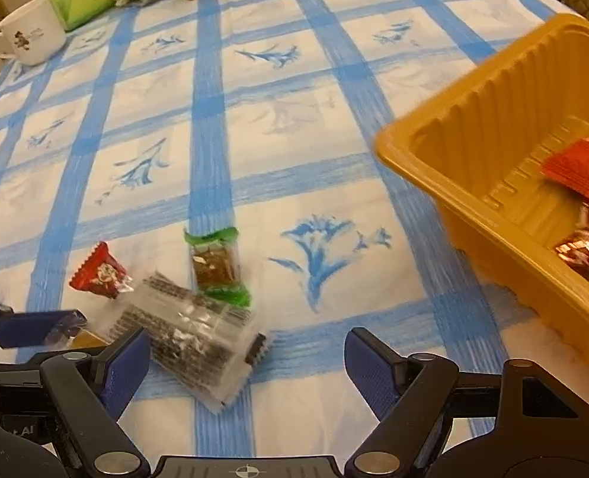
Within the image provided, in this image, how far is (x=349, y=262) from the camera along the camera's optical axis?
230 millimetres

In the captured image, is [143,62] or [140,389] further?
[143,62]

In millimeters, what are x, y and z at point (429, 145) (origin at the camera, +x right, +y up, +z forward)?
(63, 42, 195)

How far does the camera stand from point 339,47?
0.370 meters

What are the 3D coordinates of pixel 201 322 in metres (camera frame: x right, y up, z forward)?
(-0.042, -0.038, 0.197)

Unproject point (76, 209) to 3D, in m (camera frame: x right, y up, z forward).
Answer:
(-0.160, 0.021, 0.300)

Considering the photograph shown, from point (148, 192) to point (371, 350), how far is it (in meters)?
0.226

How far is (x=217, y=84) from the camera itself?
1.198ft

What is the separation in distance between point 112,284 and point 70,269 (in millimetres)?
61

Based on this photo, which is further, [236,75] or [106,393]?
[236,75]

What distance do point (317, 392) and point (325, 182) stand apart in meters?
0.130

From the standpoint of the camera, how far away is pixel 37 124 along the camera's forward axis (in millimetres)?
406

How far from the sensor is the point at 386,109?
30.3cm

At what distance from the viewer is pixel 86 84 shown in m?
0.431

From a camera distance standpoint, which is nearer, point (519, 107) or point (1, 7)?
point (519, 107)

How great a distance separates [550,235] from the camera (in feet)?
0.706

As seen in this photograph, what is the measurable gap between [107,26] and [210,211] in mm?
454

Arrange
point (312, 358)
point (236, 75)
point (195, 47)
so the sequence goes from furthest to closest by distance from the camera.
1. point (195, 47)
2. point (236, 75)
3. point (312, 358)

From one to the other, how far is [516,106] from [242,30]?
1.004 ft

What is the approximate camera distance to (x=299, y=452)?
0.175m

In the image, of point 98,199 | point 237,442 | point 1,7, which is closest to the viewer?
point 237,442

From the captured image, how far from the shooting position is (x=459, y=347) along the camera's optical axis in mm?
190

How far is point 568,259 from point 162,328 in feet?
0.659
